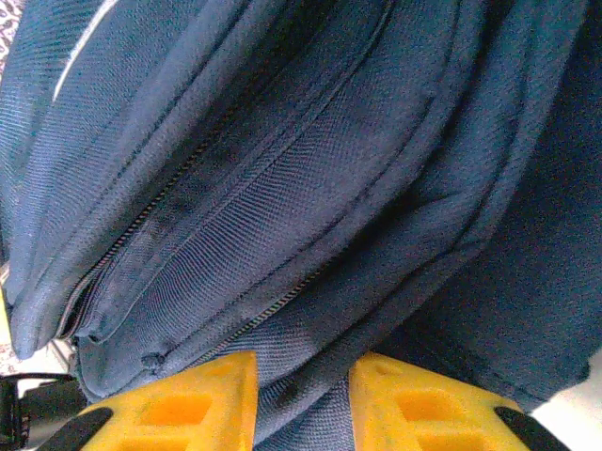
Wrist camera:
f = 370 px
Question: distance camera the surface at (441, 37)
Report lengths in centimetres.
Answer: 8 centimetres

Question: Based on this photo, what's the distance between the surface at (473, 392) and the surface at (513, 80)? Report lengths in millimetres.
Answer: 66 millimetres

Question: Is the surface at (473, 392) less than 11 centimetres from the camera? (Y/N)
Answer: Y

